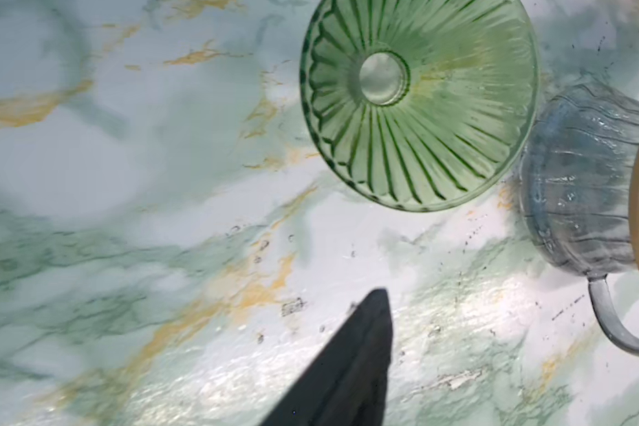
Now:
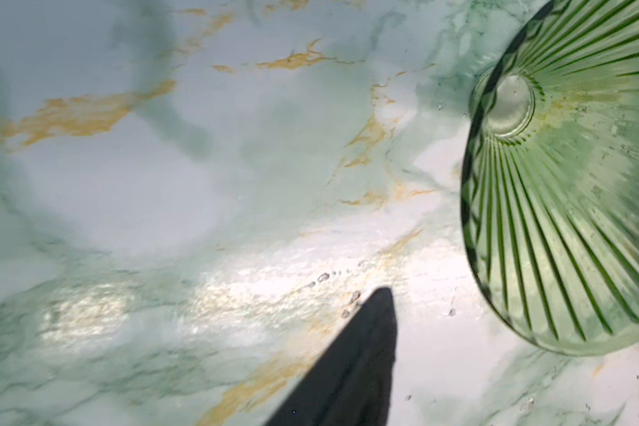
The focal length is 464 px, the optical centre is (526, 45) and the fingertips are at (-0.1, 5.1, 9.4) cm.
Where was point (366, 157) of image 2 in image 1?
[262, 129]
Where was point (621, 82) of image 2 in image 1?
[476, 44]
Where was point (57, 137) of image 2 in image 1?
out of view
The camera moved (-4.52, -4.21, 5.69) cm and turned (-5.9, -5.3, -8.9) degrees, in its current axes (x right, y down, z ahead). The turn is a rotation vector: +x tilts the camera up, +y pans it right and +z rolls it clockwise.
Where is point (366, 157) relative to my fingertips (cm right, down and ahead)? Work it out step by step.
Match in image 1: (262, 129)
Lens distortion: small
Corrected for the turn = (262, 129) rotated by (5.9, 5.3, 8.9) degrees = (312, 42)
Parallax in y = 42 − 157 = -115 px
Pixels from centre = 42 − 45 = -3 px
Depth = (focal length × move down − pixels from centre × move ahead) / parallax = (464 × (-4.21) − (-3) × 5.69) / (-115) = (-1953.44 − (-17.07)) / (-115) = -1936.37 / (-115) = 16.8 cm
Right of the camera ≈ -5.8 cm
Down from the camera ≈ 3.8 cm
Offset = (right, down, depth) − fingertips = (-5.8, 3.8, 16.8) − (-0.1, 5.1, 9.4) = (-5.7, -1.3, 7.4) cm
Is that point where the fingertips would close? no
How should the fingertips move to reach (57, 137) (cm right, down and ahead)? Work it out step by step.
Match in image 1: out of view, so can't triangulate
Depth by eye ≈ 12.7 cm
Right of the camera = (x − centre x) × depth / focal length = (57 − 526) × 12.7 / 464 = -12.8 cm
Down from the camera = (y − centre y) × depth / focal length = (137 − 45) × 12.7 / 464 = 2.5 cm
Offset = (right, down, depth) − fingertips = (-12.8, 2.5, 12.7) − (-0.1, 5.1, 9.4) = (-12.7, -2.6, 3.3) cm
Is that point where the fingertips would close? no
